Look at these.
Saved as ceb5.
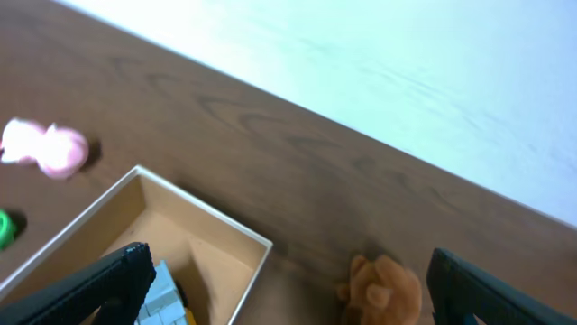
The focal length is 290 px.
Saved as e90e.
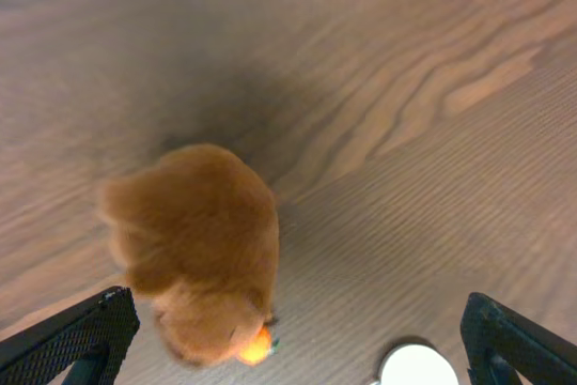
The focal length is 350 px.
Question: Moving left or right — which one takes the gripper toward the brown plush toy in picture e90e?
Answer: left

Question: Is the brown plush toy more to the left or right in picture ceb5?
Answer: right

